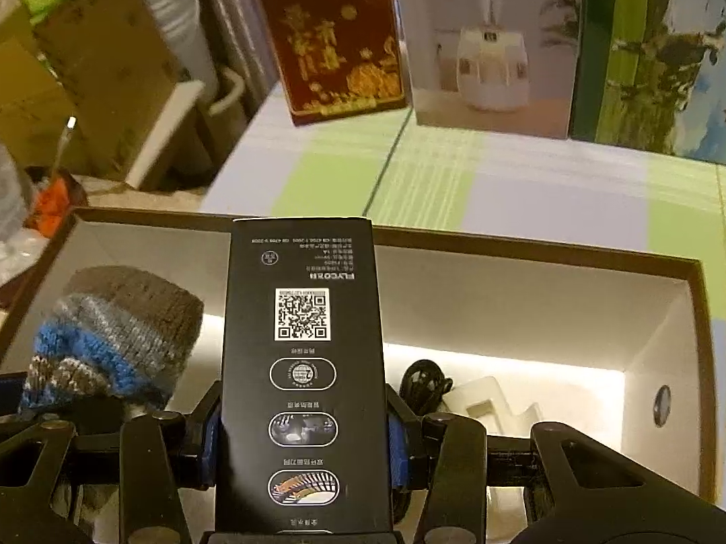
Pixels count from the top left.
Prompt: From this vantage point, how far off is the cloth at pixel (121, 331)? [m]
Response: 0.203 m.

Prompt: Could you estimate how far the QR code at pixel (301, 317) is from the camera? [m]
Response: 0.124 m.

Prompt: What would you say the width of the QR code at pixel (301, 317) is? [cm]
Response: 1.4 cm.

